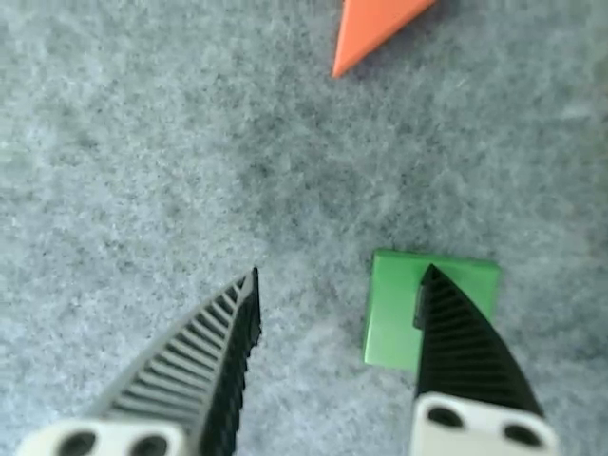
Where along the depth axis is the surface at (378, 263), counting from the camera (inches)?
4.8 inches

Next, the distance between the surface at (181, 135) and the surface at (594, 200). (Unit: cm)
11.4 centimeters

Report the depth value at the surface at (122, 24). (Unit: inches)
4.4 inches

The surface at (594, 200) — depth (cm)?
11.6 centimeters

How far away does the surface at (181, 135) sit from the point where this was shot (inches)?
4.7 inches

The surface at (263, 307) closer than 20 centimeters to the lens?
yes

